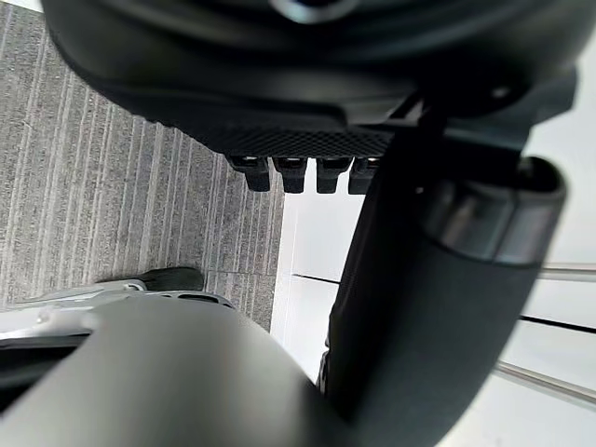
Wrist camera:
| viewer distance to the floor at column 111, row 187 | 510 millimeters. |
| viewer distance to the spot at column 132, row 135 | 525 millimeters. |
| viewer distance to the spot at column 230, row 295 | 597 millimeters. |
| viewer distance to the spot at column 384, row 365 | 47 millimeters. |
